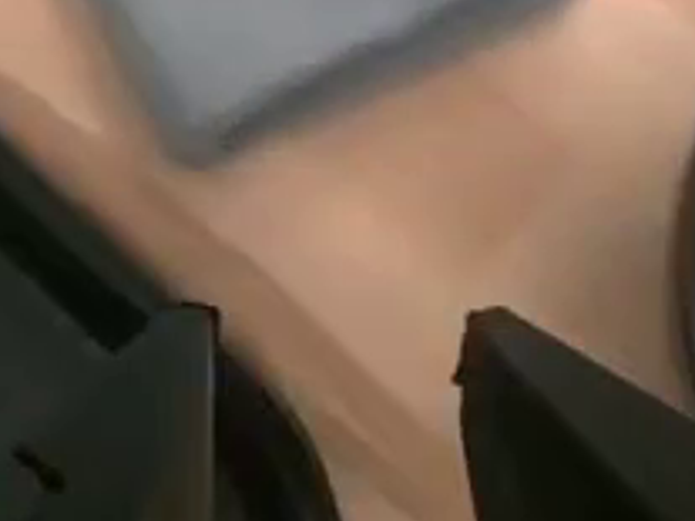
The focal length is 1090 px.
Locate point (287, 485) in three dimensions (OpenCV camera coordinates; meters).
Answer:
(-0.014, 0.049, 0.243)

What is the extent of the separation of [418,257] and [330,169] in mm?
30

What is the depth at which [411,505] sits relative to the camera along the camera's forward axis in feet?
0.84

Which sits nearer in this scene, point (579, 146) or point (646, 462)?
point (646, 462)

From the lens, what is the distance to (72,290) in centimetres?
25.8

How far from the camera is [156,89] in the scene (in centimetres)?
25.3

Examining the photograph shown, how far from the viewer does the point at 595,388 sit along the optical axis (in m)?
0.09

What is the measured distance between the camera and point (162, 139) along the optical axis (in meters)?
0.26

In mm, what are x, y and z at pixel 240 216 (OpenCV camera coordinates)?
(-26, -11, 265)

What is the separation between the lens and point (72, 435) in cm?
7.5

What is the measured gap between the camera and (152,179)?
0.27 meters

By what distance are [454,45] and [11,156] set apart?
110mm

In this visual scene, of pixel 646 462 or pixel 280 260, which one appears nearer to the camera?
pixel 646 462

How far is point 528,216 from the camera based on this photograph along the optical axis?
0.27 metres

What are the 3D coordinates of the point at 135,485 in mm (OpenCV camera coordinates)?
(-13, 14, 69)

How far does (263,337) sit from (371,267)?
3.1 centimetres

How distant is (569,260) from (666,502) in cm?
19.6

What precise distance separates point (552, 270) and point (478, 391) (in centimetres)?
16.5

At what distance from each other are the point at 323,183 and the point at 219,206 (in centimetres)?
2.6

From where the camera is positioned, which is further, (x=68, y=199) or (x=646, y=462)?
(x=68, y=199)

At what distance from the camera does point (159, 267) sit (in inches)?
10.39
